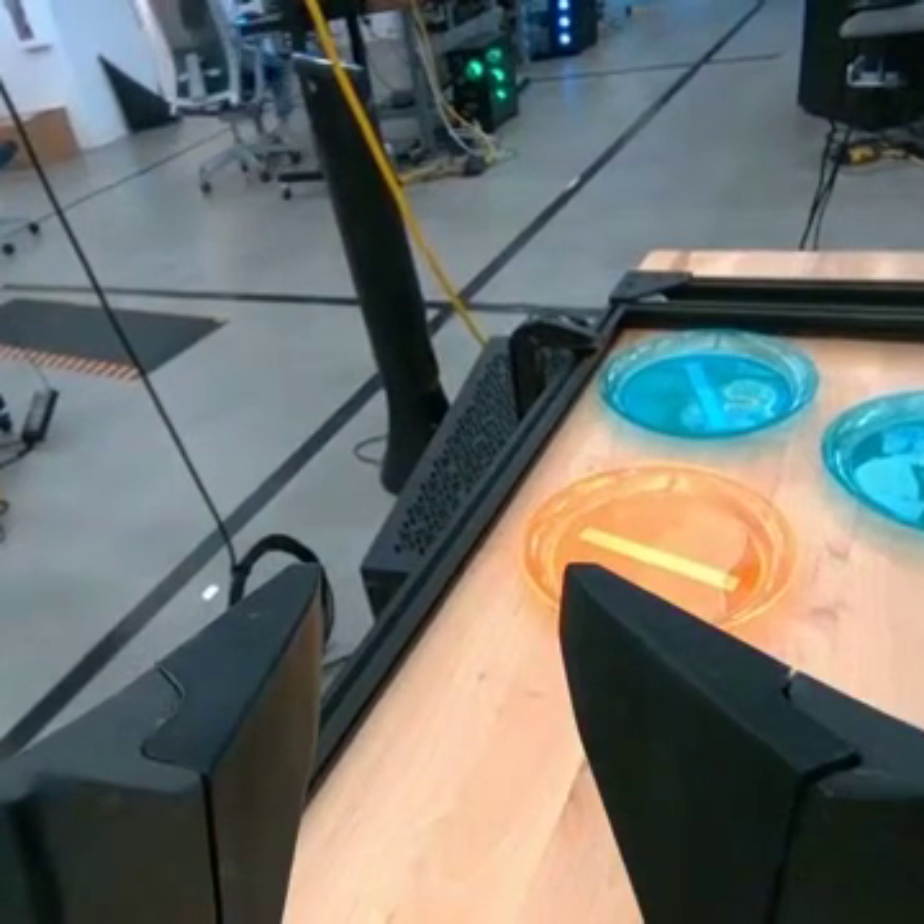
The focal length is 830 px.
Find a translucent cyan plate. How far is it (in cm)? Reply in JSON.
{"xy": [701, 383], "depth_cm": 64.4}
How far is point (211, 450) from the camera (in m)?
2.52
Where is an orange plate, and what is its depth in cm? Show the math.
Location: (666, 524)
Edge pixels: (530, 523), (795, 558)
Apparent size = sqrt((795 - 530)^2 + (558 - 523)^2) = 267 px
Actual size: about 15.6 cm
Depth = focal length * actual size / apparent size = 830 * 15.6 / 267 = 48.5 cm
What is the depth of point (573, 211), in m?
3.62
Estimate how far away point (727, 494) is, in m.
0.53
